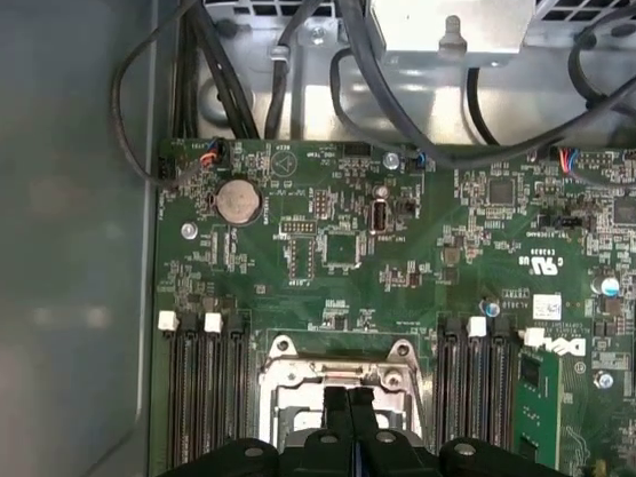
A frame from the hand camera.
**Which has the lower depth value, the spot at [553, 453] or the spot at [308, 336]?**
the spot at [553, 453]

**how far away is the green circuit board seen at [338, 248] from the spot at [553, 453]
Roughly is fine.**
0.12 m

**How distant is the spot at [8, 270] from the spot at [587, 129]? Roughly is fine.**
0.24 m

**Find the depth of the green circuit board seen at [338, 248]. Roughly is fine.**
0.21 m

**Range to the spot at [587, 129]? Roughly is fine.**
0.22 m

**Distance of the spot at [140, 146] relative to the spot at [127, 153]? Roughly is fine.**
0.02 m

